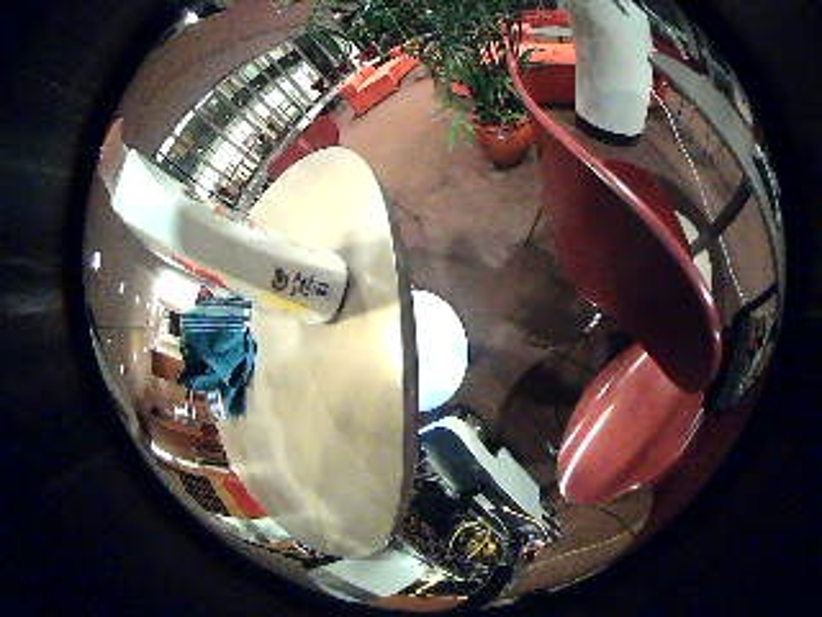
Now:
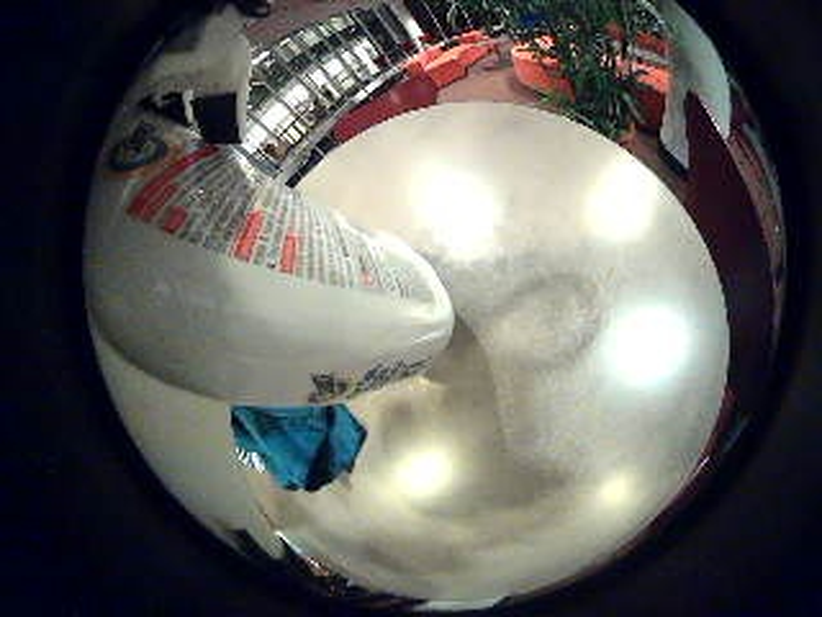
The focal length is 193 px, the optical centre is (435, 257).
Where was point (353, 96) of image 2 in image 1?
[296, 124]
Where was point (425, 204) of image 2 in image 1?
[282, 224]
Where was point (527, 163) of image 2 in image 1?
[318, 188]
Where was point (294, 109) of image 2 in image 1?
[241, 145]
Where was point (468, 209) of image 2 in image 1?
[293, 222]
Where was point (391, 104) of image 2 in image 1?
[302, 144]
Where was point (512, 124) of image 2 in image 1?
[326, 162]
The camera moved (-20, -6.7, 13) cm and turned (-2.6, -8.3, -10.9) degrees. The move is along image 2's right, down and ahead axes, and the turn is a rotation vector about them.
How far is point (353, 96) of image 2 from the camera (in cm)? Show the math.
Same point in image 1: (296, 124)
Lens distortion: too large to triangulate
Estimated depth ≈ 303.9 cm
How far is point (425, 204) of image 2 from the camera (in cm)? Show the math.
Same point in image 1: (282, 224)
Lens distortion: too large to triangulate
Estimated depth ≈ 18.4 cm
